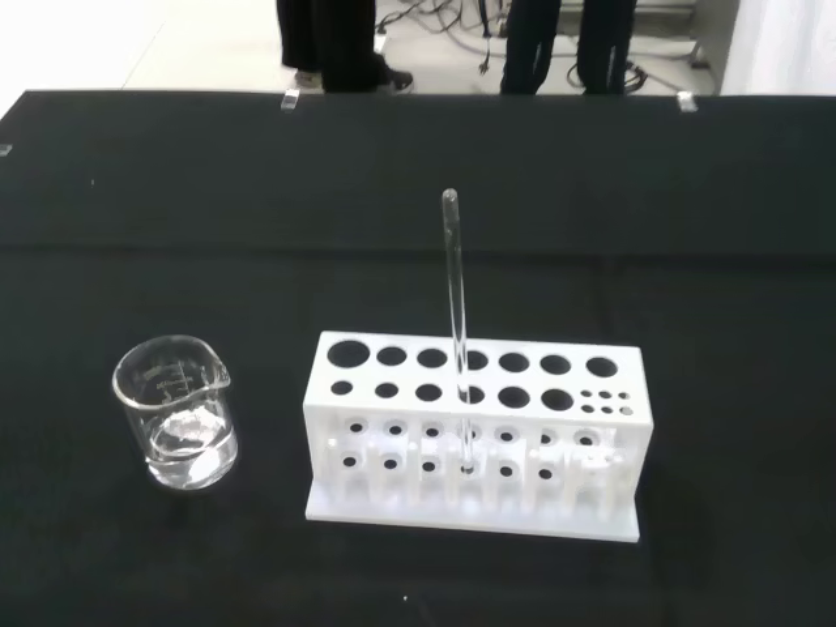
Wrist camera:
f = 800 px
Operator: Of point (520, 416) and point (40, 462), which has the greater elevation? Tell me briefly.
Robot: It's point (520, 416).
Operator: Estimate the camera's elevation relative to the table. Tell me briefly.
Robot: The camera is at 48.4 cm.
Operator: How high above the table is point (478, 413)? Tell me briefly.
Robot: It's 8.9 cm up.
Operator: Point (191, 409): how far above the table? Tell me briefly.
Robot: Its height is 7.9 cm.
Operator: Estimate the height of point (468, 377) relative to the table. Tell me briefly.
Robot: Its height is 8.8 cm.
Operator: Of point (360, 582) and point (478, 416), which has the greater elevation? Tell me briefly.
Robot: Point (478, 416) is higher.
